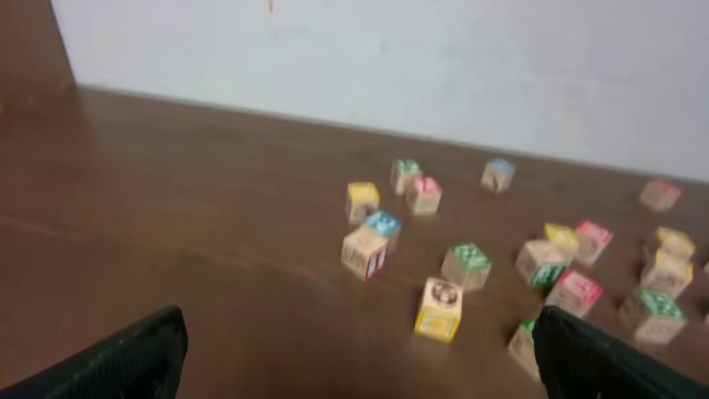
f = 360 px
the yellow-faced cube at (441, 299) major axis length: 4.4 centimeters.
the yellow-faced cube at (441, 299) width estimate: 3.1 centimeters.
